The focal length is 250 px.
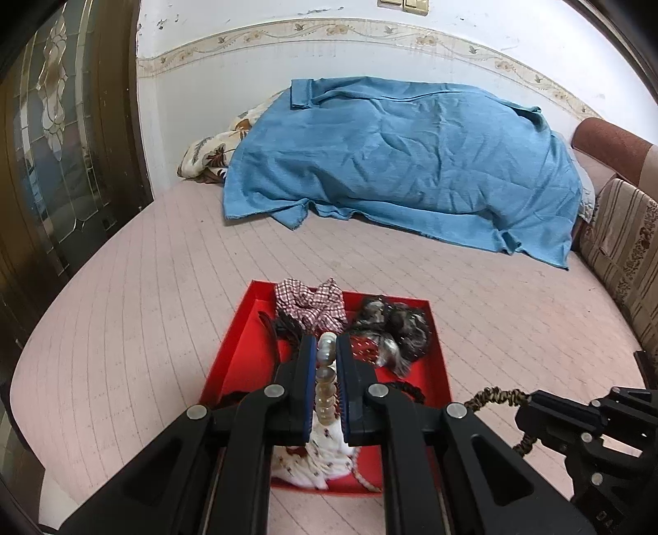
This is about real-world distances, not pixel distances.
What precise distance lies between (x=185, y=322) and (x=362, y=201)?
1.441 feet

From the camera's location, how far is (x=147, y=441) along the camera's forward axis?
6.52 inches

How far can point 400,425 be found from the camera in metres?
0.06

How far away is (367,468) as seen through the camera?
17.8 cm

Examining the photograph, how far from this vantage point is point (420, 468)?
4.6 cm

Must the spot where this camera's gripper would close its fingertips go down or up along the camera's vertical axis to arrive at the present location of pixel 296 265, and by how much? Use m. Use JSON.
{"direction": "up", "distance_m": 0.052}

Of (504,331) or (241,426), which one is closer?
(241,426)

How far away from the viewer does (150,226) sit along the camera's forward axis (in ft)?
1.62

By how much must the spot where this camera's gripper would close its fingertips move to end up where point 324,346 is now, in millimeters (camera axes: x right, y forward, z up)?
(-1, -6, -1)

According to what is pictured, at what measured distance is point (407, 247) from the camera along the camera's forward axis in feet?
1.57

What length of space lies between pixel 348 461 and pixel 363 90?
2.835 ft

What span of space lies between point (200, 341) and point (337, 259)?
258mm

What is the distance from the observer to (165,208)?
559 millimetres

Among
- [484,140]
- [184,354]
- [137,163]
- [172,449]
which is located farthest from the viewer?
[137,163]

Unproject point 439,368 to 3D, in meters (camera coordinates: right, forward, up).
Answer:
(0.123, 0.242, -0.100)

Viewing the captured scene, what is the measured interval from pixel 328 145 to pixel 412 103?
31.7 cm

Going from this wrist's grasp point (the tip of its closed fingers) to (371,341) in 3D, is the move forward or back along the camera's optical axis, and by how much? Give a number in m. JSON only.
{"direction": "forward", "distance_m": 0.109}

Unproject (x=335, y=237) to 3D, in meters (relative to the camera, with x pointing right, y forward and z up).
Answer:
(0.017, 0.491, 0.075)

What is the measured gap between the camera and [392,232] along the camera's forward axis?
20.45 inches

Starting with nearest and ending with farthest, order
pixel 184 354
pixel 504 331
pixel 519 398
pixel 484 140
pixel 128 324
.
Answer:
pixel 519 398 → pixel 184 354 → pixel 128 324 → pixel 504 331 → pixel 484 140

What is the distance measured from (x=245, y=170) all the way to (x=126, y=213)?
0.69 m

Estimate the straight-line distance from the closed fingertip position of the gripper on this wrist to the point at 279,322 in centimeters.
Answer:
15.5

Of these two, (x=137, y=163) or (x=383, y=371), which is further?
(x=137, y=163)

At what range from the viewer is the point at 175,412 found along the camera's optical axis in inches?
7.90

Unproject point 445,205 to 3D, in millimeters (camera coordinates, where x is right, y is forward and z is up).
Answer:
(276, 526, 163)

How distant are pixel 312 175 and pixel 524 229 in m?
0.58

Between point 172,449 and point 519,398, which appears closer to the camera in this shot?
point 172,449
